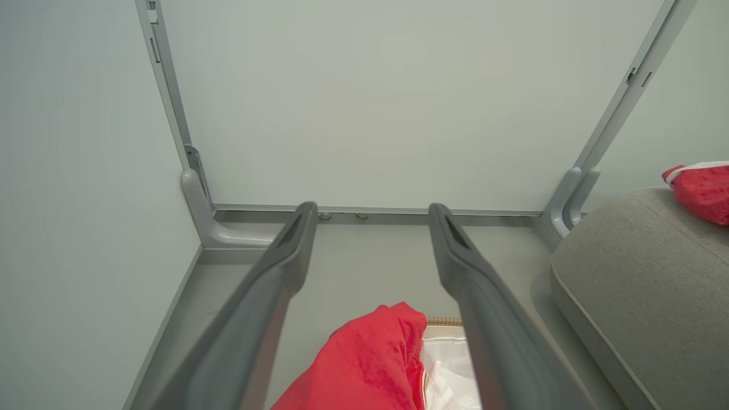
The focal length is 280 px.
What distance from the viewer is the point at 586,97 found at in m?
0.63

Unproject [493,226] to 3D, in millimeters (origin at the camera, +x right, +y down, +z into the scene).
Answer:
(399, 96, 862)

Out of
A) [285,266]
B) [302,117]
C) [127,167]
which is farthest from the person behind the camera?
[302,117]

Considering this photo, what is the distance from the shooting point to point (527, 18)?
515mm

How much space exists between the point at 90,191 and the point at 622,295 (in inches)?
30.02

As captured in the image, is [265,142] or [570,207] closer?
[265,142]

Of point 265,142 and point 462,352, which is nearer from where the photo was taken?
point 462,352

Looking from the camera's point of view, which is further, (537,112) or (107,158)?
(537,112)

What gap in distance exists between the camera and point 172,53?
481 millimetres

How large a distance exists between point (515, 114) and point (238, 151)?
0.63 metres

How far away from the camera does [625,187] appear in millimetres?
807

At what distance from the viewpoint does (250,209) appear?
2.318ft

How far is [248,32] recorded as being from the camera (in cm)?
47.8

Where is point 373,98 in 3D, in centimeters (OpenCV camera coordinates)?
(1.7, -20.3, 57.6)

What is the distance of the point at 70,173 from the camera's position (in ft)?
0.86

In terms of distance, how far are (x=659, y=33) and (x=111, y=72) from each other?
3.299ft

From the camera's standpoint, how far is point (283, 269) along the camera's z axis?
0.250 ft

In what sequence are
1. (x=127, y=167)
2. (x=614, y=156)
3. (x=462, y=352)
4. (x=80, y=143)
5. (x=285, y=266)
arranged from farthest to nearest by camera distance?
(x=614, y=156) → (x=462, y=352) → (x=127, y=167) → (x=80, y=143) → (x=285, y=266)

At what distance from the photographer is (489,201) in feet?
2.57

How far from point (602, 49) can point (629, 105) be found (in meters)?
0.19

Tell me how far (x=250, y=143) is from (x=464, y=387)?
1.999ft

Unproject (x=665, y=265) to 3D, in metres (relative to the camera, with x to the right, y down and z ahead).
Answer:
(0.448, 0.104, 0.390)

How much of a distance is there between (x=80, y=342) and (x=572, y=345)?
32.07 inches
